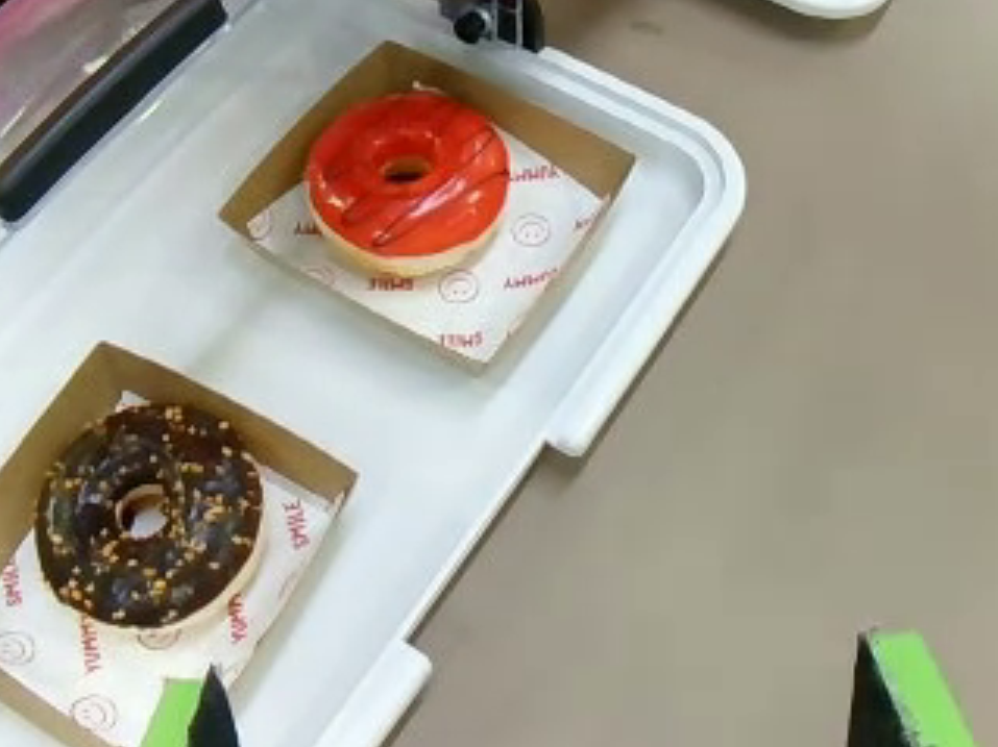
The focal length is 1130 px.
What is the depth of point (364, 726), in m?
0.385
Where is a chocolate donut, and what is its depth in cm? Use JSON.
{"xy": [151, 504], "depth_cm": 41.8}
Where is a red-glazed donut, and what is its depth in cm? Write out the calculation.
Position in the image: (408, 173)
Edge pixels: (308, 184), (508, 184)
Size in the image = 508 - 308 = 200 px
Actual size: about 8.8 cm
Distance = focal length * actual size / size in the image = 1130 * 8.8 / 200 = 49.7 cm
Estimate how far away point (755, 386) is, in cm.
48.7
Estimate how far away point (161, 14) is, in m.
0.319
